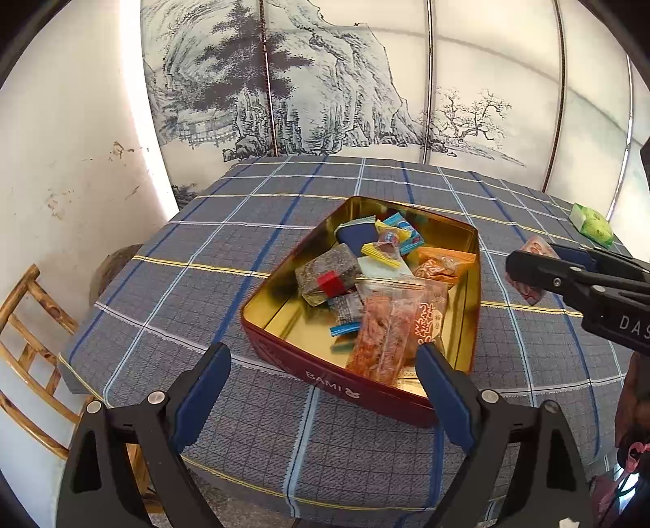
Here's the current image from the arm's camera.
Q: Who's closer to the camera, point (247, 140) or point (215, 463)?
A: point (215, 463)
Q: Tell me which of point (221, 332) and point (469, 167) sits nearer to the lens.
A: Point (221, 332), I think.
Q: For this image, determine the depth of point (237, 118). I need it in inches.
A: It's about 26.3 inches away.
